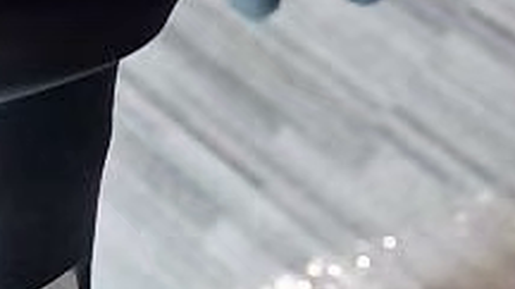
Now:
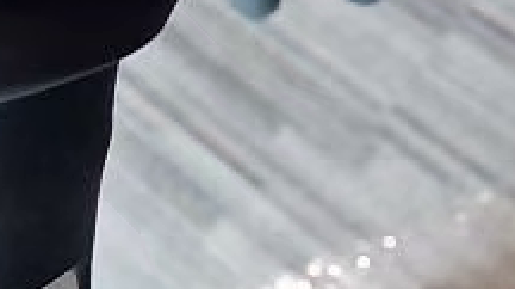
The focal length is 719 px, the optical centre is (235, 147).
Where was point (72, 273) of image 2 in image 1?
on the gripper
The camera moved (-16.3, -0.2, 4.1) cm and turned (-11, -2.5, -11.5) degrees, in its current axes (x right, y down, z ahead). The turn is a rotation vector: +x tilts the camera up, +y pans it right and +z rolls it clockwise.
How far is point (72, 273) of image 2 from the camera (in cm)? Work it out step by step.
Match in image 1: it moves with the camera, so can't triangulate
Depth ≈ 6.7 cm
